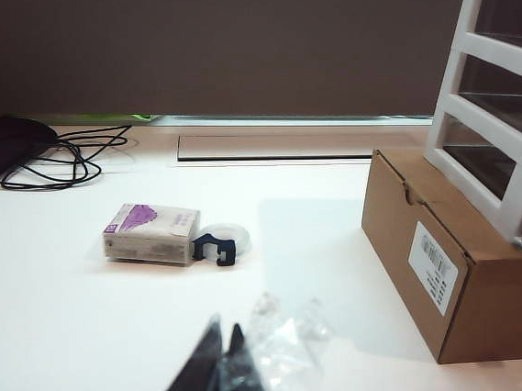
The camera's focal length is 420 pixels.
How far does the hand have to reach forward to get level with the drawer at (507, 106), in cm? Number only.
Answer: 23.6
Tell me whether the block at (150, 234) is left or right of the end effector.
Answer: left
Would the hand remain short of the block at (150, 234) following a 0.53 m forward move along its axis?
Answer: no
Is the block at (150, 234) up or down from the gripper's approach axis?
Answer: down
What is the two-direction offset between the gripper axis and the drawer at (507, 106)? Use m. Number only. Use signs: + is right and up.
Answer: 0.187, -0.030
